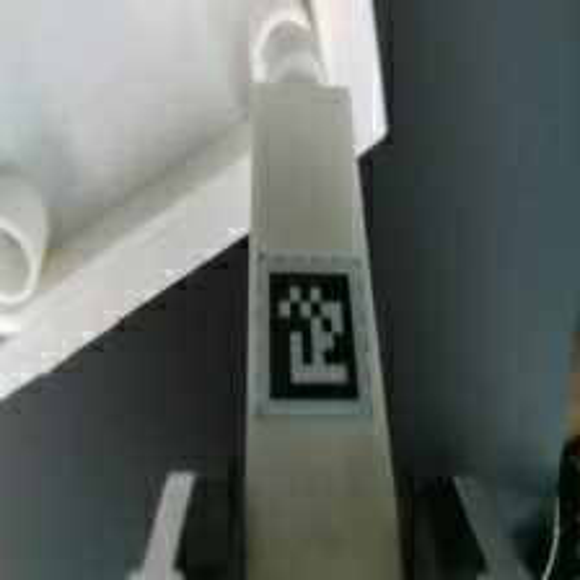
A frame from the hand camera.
**Of the two, pixel 211,76 and pixel 148,506, which is closest to the camera?**
pixel 211,76

**Could you work out the distance between pixel 211,76 and pixel 115,154? Measure in millimeters.**
62 millimeters

**Answer this for the image: pixel 63,312 closer to the camera than pixel 128,477? Answer yes or no.**
yes

**Estimate the distance from the camera to pixel 464,319. Measure in millimeters.**
341 millimeters

**What is the depth value of pixel 115,154? Measure in millimeters.**
237 millimeters

**Is pixel 545,374 out past 570 millimeters from the camera? Answer yes or no.**
no

